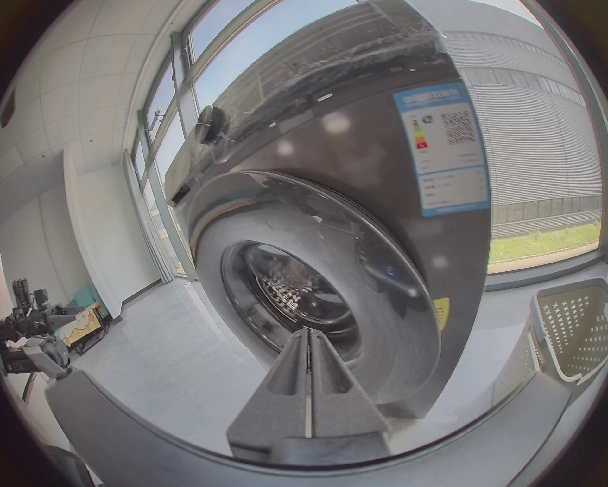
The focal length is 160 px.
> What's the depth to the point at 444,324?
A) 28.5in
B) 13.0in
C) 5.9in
C)
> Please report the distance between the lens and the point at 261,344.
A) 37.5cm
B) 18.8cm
A)
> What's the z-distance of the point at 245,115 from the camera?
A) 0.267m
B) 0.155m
B)
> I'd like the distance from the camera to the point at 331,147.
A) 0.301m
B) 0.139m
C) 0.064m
B)
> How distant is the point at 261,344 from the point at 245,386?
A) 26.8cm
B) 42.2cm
B)
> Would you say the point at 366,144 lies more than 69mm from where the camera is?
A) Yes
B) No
A)
